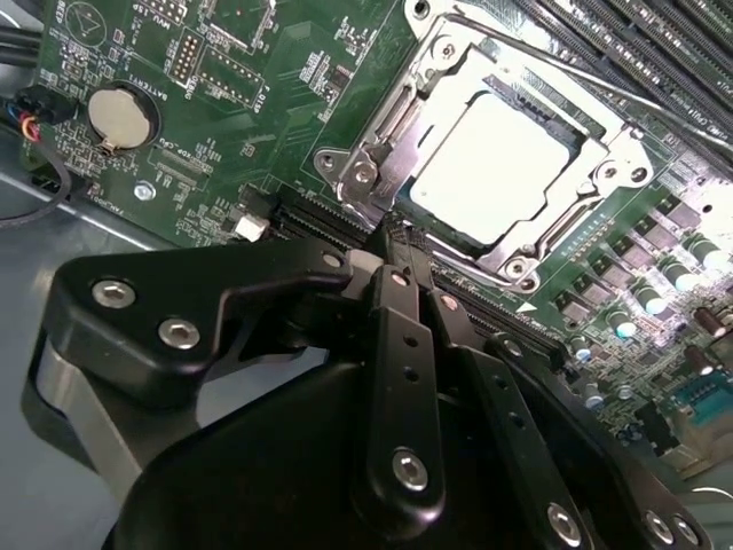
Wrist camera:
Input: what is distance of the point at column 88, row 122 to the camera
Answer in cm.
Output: 15.5 cm or so.
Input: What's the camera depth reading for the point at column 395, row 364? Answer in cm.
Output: The point at column 395, row 364 sits about 8.3 cm away.
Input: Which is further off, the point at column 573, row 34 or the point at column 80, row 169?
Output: The point at column 80, row 169, by depth.
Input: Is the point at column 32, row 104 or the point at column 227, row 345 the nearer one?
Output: The closer one is the point at column 227, row 345.
